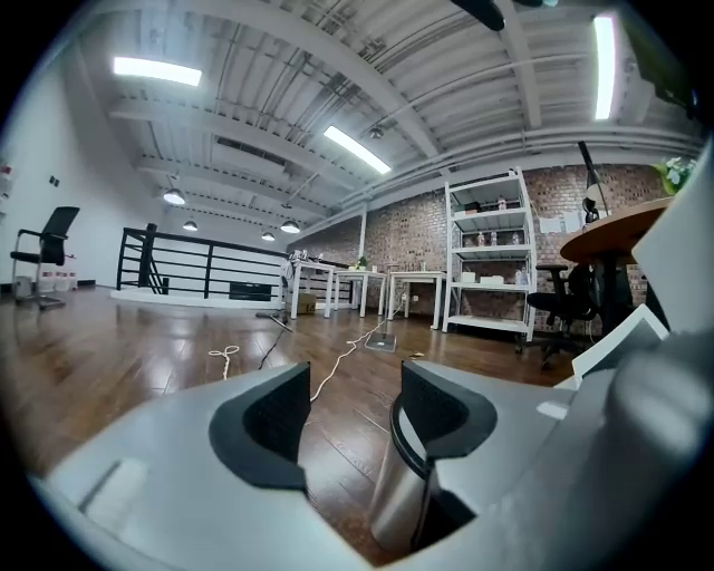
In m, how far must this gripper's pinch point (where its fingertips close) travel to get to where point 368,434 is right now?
0.526

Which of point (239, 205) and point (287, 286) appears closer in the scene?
point (287, 286)

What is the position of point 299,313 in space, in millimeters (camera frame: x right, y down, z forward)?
(-850, 484, 2417)

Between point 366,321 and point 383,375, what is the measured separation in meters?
1.463

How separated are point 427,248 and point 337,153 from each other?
2497mm

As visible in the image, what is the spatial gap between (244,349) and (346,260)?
12.211ft

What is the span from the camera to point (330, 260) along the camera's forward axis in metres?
5.021

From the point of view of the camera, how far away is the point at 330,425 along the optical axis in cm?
44.5

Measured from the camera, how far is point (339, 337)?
58.00 inches

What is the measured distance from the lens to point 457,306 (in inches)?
88.93

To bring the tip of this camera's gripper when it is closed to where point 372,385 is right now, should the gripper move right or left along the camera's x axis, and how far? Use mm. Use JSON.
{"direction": "right", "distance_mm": 66}

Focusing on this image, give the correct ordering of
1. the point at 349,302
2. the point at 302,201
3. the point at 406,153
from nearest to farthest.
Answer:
1. the point at 406,153
2. the point at 349,302
3. the point at 302,201

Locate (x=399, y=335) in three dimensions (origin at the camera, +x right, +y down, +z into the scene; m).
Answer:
(0.453, 0.560, 1.681)

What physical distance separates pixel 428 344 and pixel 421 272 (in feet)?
3.532

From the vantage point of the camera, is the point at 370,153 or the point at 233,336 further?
the point at 370,153

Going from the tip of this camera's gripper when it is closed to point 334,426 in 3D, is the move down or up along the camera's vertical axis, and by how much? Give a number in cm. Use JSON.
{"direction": "down", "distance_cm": 41.6}

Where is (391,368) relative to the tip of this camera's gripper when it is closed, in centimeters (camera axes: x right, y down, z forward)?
(19.5, 45.8, 80.2)

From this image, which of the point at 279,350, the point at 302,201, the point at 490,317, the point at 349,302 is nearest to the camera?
the point at 279,350

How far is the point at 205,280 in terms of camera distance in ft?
6.590

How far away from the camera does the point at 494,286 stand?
1544mm

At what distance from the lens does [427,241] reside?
2.836m

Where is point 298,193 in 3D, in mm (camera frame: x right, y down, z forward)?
(-1629, -2482, 4276)

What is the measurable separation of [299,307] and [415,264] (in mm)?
2139

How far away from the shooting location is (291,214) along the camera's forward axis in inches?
225.75

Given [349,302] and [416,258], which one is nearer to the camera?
[416,258]

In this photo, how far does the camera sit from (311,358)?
966 millimetres

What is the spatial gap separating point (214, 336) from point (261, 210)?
226.62 inches
